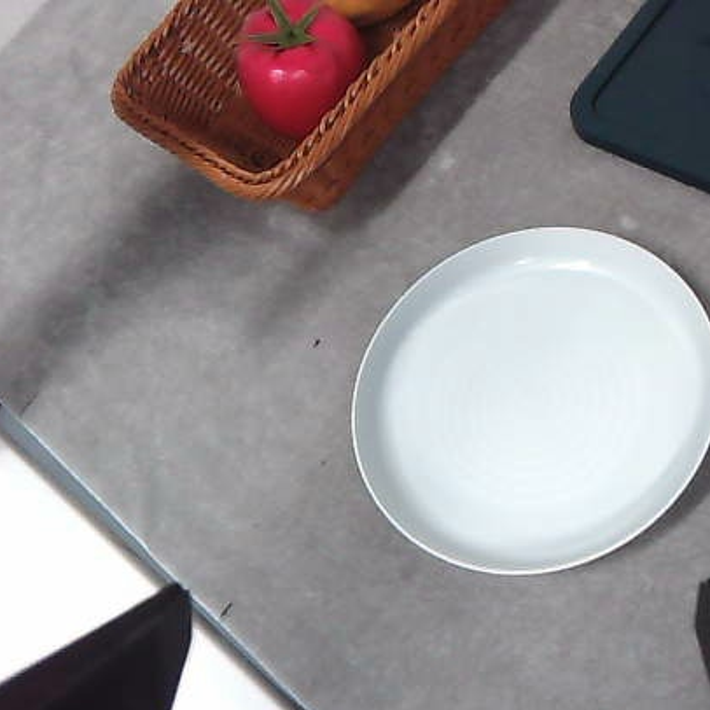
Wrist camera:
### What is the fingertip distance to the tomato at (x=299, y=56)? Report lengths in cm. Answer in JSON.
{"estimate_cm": 42.4}

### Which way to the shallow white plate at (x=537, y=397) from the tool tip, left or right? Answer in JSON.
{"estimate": "right"}

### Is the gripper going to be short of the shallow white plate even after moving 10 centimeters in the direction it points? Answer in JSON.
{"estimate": true}

